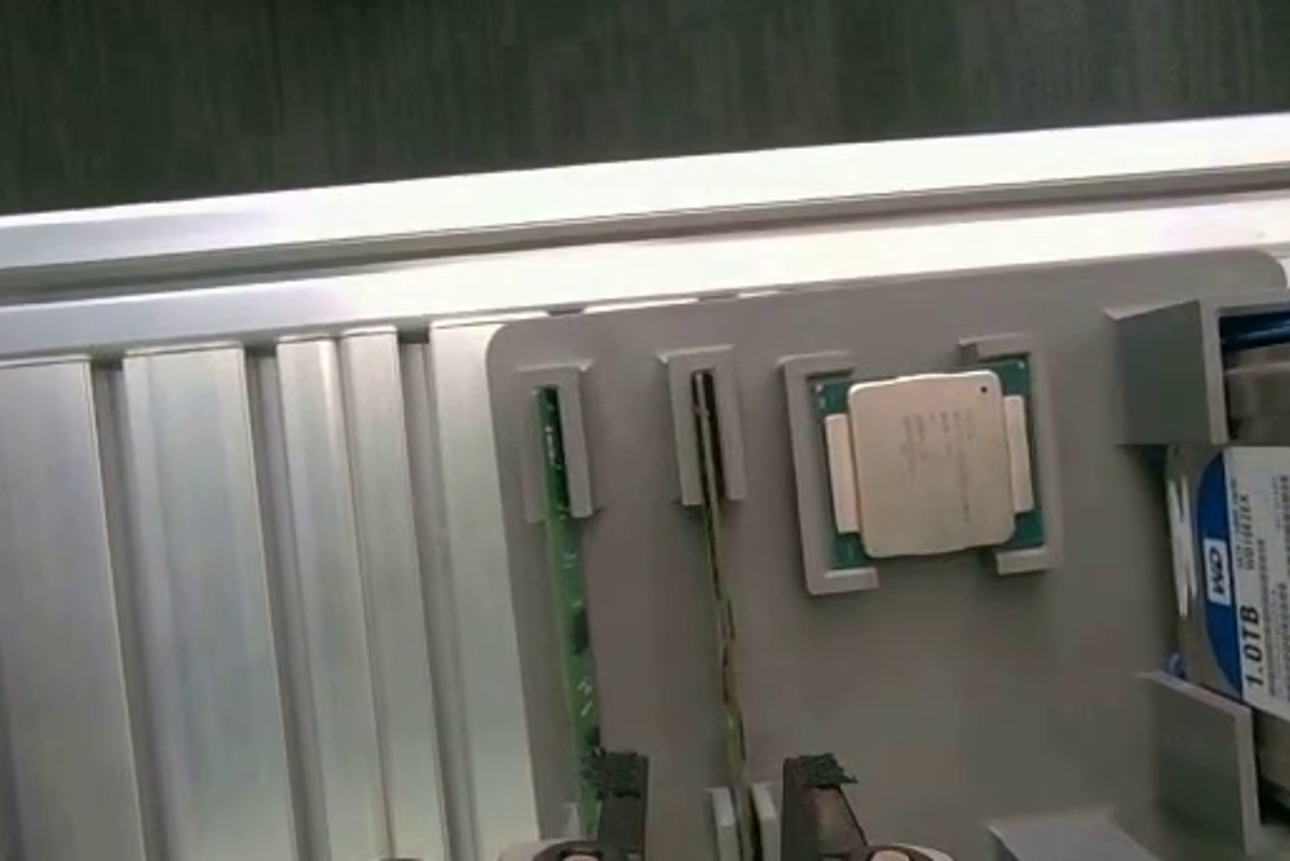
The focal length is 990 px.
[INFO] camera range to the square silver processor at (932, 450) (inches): 9
